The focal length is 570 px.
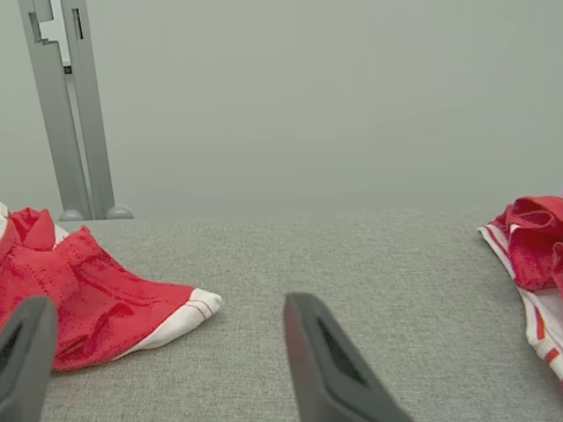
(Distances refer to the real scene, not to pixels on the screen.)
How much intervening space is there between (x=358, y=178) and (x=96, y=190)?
14.01 inches

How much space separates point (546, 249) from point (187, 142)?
507mm

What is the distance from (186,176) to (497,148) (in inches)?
15.56

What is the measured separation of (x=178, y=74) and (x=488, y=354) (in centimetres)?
53.5

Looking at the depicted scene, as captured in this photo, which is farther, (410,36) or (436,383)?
(410,36)

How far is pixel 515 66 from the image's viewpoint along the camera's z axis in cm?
76.5

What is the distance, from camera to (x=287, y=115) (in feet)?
2.50

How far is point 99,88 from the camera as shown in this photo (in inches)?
28.39

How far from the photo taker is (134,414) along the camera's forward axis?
0.829 feet

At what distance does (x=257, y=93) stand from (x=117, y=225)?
35.2 centimetres

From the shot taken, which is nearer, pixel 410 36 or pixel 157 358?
pixel 157 358

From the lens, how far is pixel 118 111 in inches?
29.00

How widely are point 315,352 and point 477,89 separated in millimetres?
733

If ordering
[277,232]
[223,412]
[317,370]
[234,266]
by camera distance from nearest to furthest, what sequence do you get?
[317,370]
[223,412]
[234,266]
[277,232]

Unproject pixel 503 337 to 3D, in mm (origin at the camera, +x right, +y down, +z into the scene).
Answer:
(112, 66, 322)

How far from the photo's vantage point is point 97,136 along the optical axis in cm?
74.8

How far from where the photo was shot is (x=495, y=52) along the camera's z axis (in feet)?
2.48

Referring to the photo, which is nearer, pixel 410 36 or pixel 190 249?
pixel 190 249

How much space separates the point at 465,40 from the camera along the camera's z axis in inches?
29.38

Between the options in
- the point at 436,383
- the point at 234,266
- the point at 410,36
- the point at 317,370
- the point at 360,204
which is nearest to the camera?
the point at 317,370

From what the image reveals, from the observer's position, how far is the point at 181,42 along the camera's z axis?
0.71 metres

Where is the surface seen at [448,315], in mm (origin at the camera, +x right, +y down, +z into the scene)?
(89, 58, 337)

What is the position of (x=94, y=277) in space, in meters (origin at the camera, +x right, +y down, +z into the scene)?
(-0.100, 0.035, 0.297)
